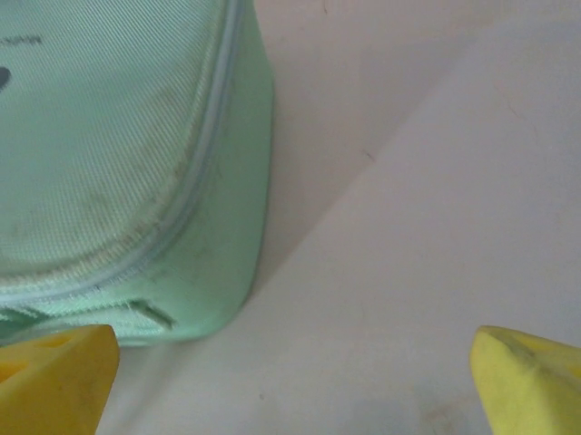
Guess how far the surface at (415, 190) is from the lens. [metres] 0.191 m
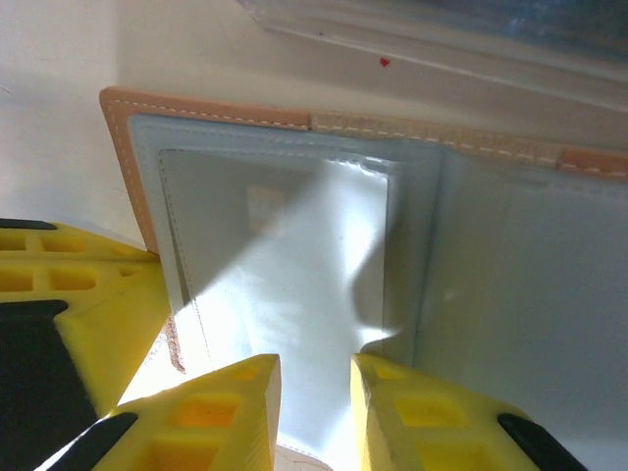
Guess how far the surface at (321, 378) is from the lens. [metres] 0.105 m
